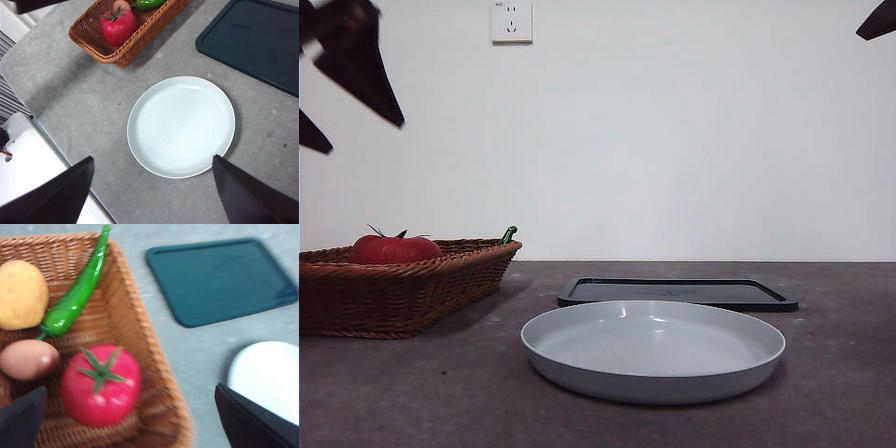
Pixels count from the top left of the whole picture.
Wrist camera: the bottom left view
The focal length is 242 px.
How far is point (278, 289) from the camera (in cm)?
44.5
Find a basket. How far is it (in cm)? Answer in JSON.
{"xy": [133, 317], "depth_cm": 29.5}
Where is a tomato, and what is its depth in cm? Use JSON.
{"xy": [101, 386], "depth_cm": 22.0}
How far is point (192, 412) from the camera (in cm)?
30.7
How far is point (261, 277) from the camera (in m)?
0.45
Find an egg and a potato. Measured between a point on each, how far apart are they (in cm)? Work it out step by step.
Egg: at (28, 358), depth ~ 25.1 cm
Potato: at (17, 294), depth ~ 26.4 cm
Difference across the image ~ 7.0 cm
Depth difference = 26.4 - 25.1 = 1.3 cm
Straight-line distance = sqrt(difference across the image**2 + depth difference**2) = sqrt(7.0**2 + 1.3**2) = 7.1 cm
